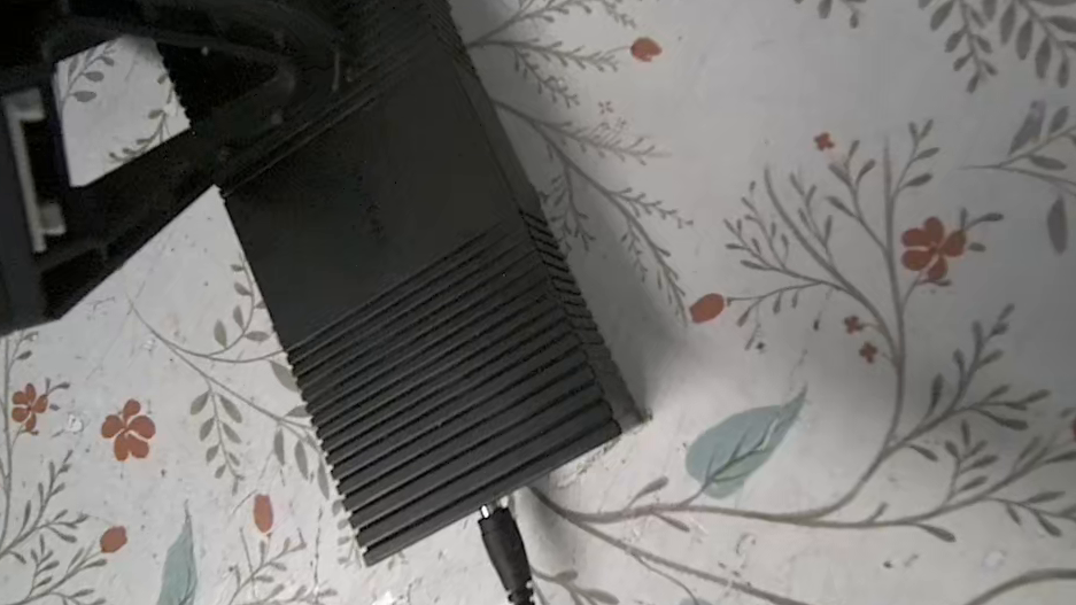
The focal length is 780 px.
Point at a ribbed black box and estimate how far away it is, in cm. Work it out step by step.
Position in the image: (458, 380)
Edges: (250, 263), (509, 145)
Size in pixels = sqrt((509 - 250)**2 + (263 - 145)**2) = 285 px
True size ~ 6.6 cm
Distance from the camera = focal length * true size / size in pixels = 780 * 6.6 / 285 = 18.1 cm
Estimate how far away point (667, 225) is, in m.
0.188
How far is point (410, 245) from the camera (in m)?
0.175
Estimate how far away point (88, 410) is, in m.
0.225
